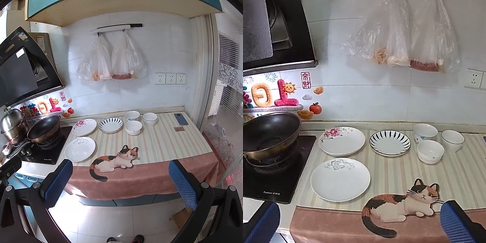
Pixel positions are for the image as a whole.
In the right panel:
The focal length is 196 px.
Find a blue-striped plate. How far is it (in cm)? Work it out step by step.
Position in the image: (389, 143)
Edges: (369, 143), (410, 143)
Apparent size = 410 − 369 = 41 px
Actual size ≈ 18.4 cm
Depth = focal length × actual size / apparent size = 196 × 18.4 / 41 = 88.0 cm
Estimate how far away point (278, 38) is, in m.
0.633
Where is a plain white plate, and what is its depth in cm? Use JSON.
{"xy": [340, 179], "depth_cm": 69.3}
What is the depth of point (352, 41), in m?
0.644
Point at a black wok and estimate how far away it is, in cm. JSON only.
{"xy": [266, 137], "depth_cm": 78.9}
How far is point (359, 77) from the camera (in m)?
0.807
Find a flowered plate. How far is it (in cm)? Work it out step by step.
Position in the image: (342, 140)
Edges: (318, 141), (365, 141)
Apparent size = 365 − 318 = 47 px
Actual size ≈ 21.3 cm
Depth = focal length × actual size / apparent size = 196 × 21.3 / 47 = 88.8 cm
